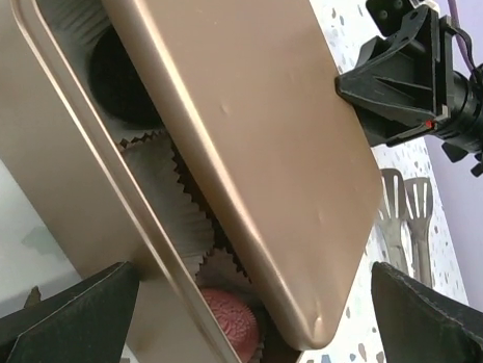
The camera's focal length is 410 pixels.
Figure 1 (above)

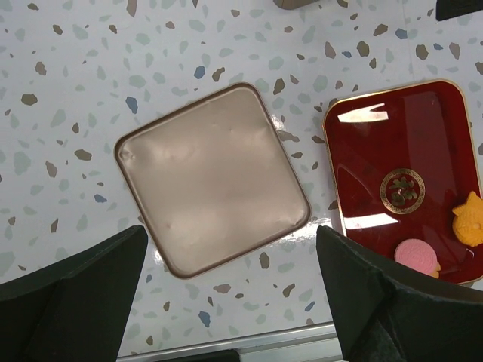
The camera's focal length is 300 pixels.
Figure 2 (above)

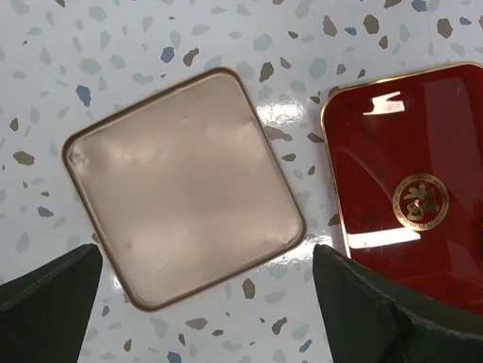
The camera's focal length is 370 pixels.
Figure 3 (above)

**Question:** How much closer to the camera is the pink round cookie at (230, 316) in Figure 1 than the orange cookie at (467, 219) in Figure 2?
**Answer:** 6.6 in

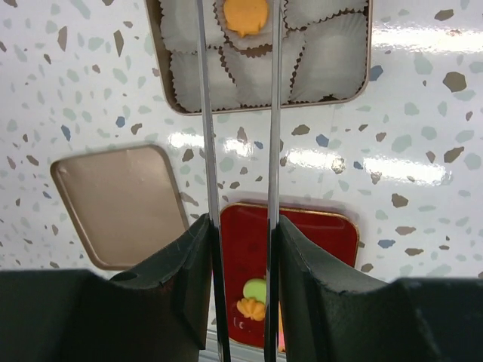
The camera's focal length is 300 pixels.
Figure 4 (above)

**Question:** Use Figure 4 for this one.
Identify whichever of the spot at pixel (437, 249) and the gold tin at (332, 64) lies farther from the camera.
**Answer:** the spot at pixel (437, 249)

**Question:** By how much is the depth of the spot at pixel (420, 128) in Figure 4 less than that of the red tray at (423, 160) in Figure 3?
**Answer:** 2.7 in

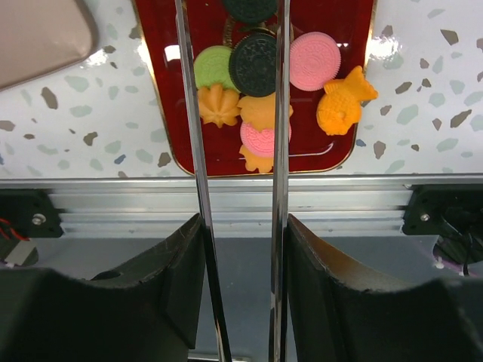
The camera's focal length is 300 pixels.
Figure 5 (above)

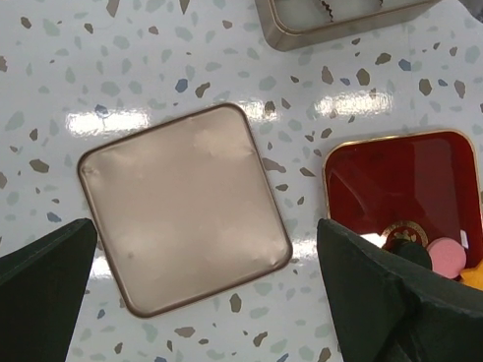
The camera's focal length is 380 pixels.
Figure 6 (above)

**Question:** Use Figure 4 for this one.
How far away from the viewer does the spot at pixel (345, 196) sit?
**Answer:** 13.3 in

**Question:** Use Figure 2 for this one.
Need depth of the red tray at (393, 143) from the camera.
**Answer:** 13.8 in

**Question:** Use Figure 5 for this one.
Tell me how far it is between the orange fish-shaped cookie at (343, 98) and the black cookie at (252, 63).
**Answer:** 3.0 in

